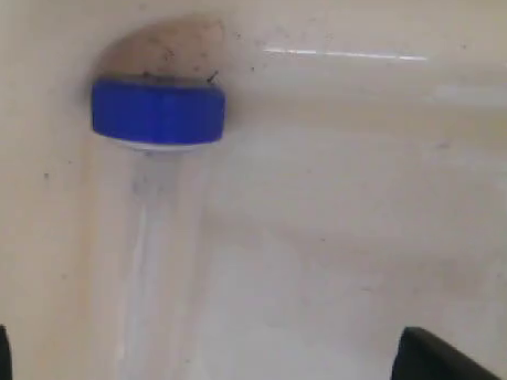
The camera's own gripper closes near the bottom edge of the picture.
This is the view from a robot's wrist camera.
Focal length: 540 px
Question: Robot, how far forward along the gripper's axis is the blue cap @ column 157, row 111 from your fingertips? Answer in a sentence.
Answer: Along the tool axis, the blue cap @ column 157, row 111 sits beyond the tool tip by 22 millimetres.

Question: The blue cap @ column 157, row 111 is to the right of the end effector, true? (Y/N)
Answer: N

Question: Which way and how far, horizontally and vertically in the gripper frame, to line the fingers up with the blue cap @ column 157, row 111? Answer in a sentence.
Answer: The sideways and vertical offset from the gripper's axis to the blue cap @ column 157, row 111 is 11 millimetres left and 52 millimetres up.

